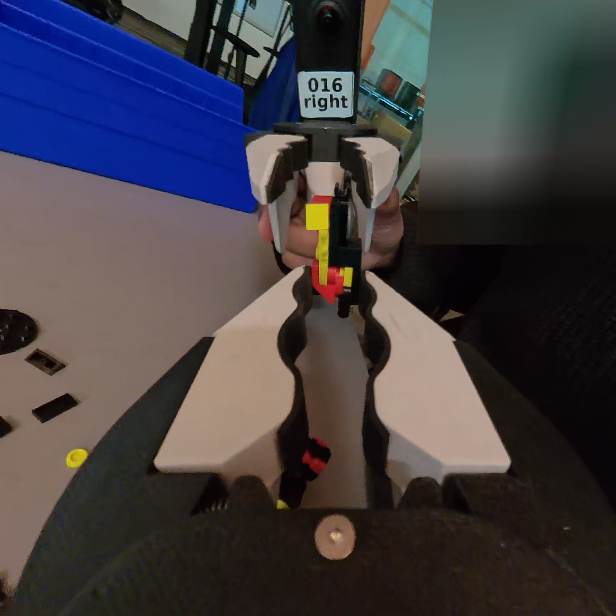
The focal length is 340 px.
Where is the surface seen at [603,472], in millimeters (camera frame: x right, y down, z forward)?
(140, 77, 148)

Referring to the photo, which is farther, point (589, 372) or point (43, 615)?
point (589, 372)

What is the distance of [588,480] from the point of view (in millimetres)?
57

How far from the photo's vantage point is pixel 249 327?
0.332 feet

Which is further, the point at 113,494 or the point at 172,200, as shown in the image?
the point at 172,200

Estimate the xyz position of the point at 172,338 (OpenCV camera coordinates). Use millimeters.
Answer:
(-92, 21, 249)

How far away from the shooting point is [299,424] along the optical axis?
75 mm

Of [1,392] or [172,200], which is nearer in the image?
[1,392]

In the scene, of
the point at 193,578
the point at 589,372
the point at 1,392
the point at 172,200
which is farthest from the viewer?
the point at 172,200

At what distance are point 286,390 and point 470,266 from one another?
12.46 inches

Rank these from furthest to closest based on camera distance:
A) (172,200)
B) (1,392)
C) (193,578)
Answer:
(172,200), (1,392), (193,578)

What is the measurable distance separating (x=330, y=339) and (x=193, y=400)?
9.76 inches

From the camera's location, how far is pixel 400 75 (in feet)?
15.753

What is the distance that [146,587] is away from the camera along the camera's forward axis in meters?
0.048

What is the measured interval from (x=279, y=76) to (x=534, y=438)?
1938mm

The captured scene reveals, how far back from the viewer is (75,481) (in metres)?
0.067

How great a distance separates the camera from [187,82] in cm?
49.3

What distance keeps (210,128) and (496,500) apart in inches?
15.42

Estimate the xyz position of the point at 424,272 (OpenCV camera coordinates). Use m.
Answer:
(0.125, -0.038, 0.349)

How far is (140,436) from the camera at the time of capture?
72 mm

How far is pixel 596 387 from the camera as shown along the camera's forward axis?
0.149 m

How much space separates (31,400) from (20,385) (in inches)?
0.42

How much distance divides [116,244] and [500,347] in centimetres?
31.2
